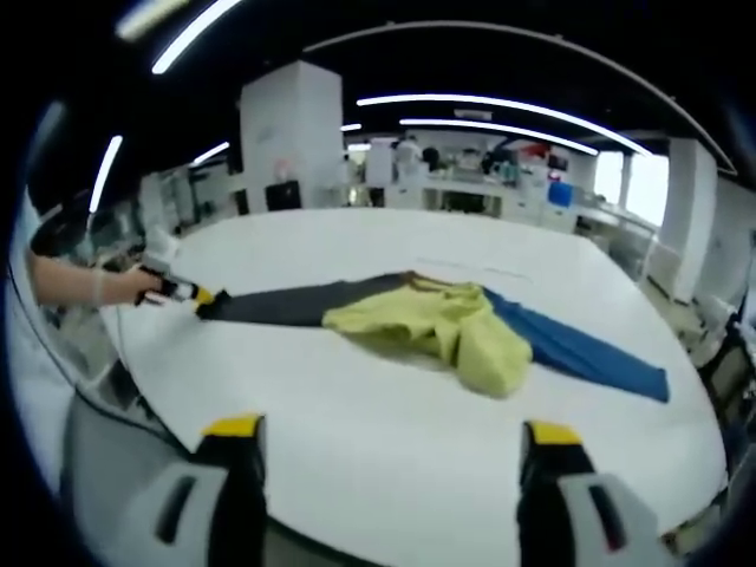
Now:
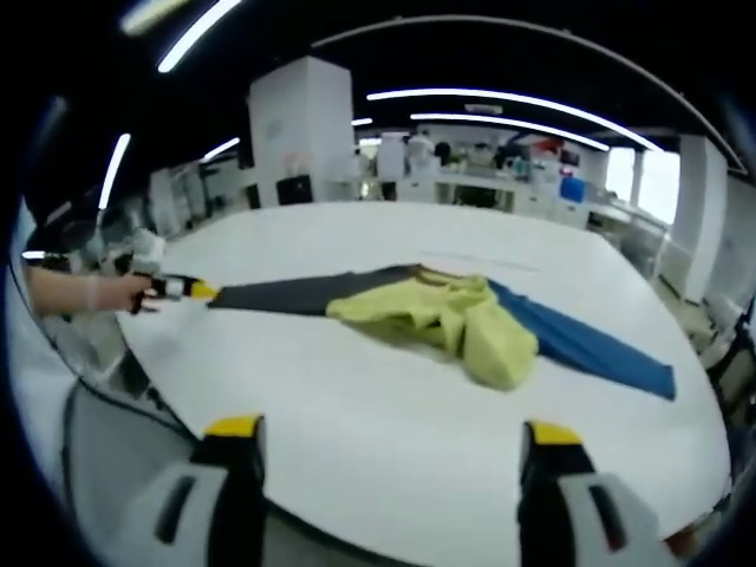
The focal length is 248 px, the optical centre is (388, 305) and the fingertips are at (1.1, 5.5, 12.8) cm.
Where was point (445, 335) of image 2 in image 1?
[440, 344]
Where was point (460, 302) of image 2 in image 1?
[454, 312]
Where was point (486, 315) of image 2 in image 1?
[480, 325]
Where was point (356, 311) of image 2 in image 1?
[351, 322]
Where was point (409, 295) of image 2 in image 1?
[403, 305]
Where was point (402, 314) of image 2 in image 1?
[398, 326]
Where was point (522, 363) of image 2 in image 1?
[516, 370]
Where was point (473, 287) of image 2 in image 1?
[467, 295]
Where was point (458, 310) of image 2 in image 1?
[453, 319]
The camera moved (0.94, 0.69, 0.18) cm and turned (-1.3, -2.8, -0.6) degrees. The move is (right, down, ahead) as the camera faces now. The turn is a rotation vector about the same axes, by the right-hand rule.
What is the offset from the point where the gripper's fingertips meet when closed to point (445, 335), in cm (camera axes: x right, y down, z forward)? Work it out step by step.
In image 1: (440, 344)
Lens distortion: small
Without the rotation = (440, 344) rotated by (1.3, 2.8, 0.6) degrees = (452, 339)
Disparity in x = 452 − 445 = 7 px, too small to triangulate
Depth by eye ≈ 29.5 cm
Right of the camera ≈ 7.0 cm
Down from the camera ≈ 3.6 cm
Offset = (right, down, depth) − fingertips = (7.0, 3.6, 29.5) − (1.1, 5.5, 12.8) = (5.9, -1.9, 16.7) cm
Between the fingers? no
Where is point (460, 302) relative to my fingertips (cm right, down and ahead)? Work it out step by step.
In image 1: (454, 312)
Lens distortion: small
Without the rotation = (454, 312) rotated by (1.3, 2.8, 0.6) degrees = (467, 307)
Disparity in x = 467 − 460 = 7 px, too small to triangulate
Depth by eye ≈ 33.0 cm
Right of the camera ≈ 9.8 cm
Down from the camera ≈ -0.4 cm
Offset = (right, down, depth) − fingertips = (9.8, -0.4, 33.0) − (1.1, 5.5, 12.8) = (8.7, -5.9, 20.2) cm
Between the fingers? no
